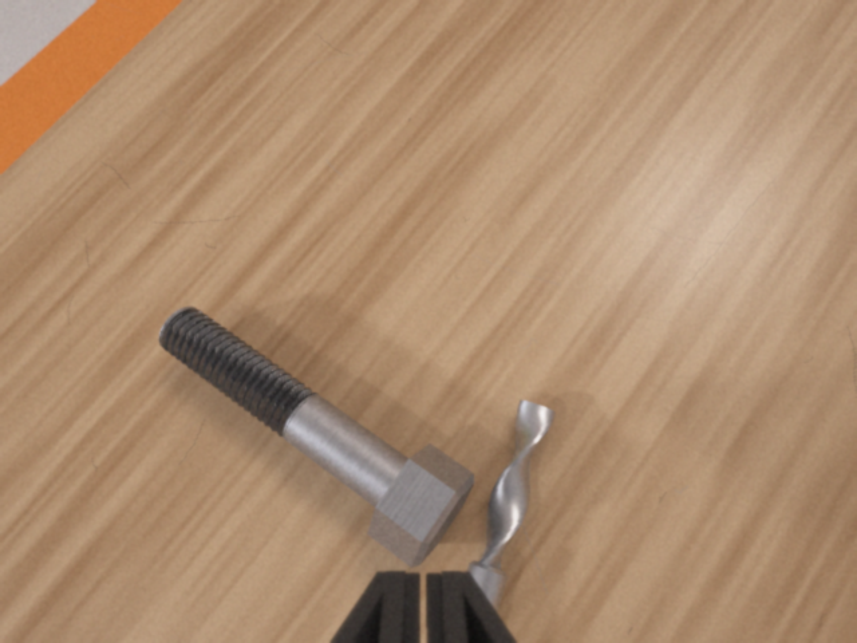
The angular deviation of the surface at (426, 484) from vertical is 90 deg.
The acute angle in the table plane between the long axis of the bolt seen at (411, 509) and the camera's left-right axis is 35 deg.
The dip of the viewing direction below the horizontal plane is 69 deg.
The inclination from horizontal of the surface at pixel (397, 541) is 60 deg.
